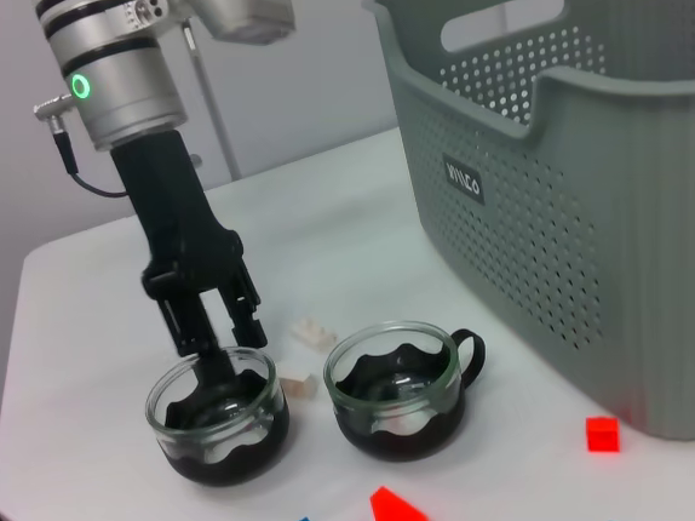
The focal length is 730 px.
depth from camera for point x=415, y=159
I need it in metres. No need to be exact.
0.56 m
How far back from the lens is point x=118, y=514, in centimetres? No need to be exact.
44 cm
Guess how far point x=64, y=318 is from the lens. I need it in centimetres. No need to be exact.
66 cm
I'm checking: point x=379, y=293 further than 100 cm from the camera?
No
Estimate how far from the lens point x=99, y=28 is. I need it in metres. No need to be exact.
0.40 m
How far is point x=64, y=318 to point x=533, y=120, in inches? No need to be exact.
19 in
